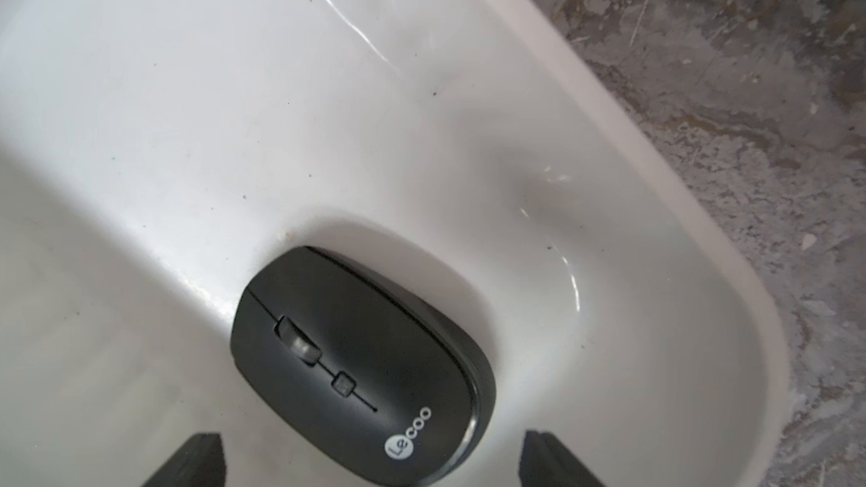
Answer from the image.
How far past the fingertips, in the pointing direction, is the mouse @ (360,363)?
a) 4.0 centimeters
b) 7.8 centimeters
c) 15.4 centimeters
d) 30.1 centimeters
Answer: a) 4.0 centimeters
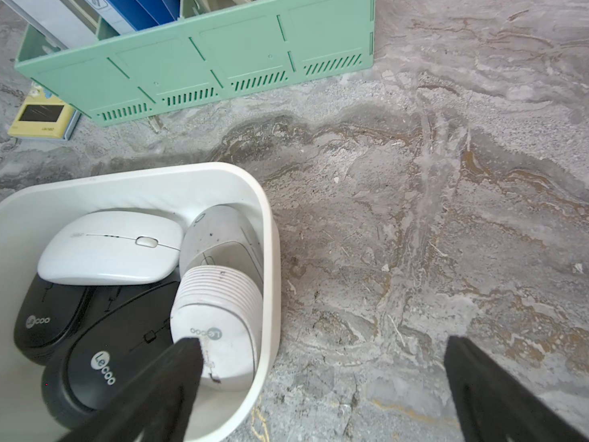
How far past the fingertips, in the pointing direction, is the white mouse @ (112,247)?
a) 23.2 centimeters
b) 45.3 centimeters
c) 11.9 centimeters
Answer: c) 11.9 centimeters
